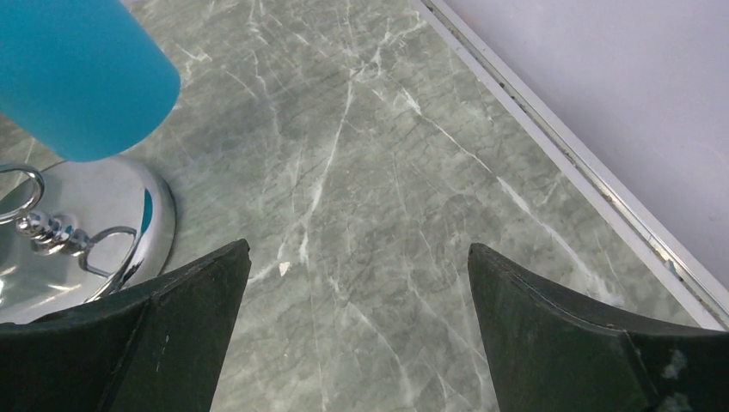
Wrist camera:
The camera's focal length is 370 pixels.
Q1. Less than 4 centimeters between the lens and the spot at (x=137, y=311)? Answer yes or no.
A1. No

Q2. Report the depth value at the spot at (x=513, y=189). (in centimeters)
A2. 24.9 centimeters from the camera.

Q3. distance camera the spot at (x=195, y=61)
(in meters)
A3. It's roughly 0.358 meters from the lens.

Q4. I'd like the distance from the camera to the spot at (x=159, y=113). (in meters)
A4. Approximately 0.206 meters.

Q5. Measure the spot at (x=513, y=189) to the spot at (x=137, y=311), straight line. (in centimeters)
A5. Approximately 22.6 centimeters.

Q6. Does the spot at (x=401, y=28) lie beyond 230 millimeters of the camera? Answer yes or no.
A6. Yes

